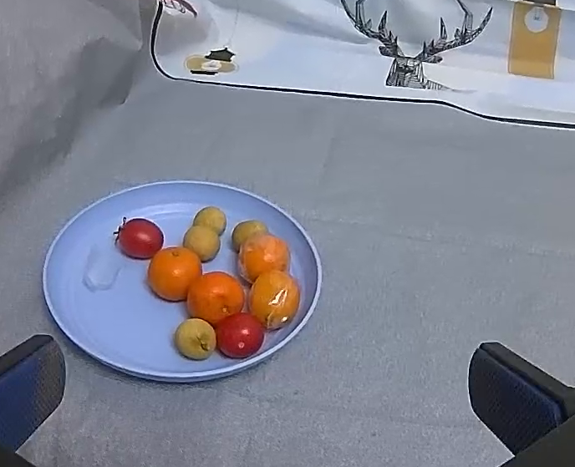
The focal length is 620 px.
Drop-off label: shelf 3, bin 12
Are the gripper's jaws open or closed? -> Open
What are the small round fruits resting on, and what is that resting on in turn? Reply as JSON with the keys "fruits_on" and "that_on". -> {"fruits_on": "blue plate", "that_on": "grey surface"}
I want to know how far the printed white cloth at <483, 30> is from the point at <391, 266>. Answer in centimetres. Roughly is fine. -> Around 39 cm.
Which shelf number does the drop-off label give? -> The label gives shelf 3.
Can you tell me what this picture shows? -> A round blue plate holding small orange, red and greenish-yellow fruits sits on a grey surface, with a printed white sheet behind it and two dark gripper fingers at the lower edges.
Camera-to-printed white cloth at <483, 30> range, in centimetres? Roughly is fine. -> Around 71 cm.
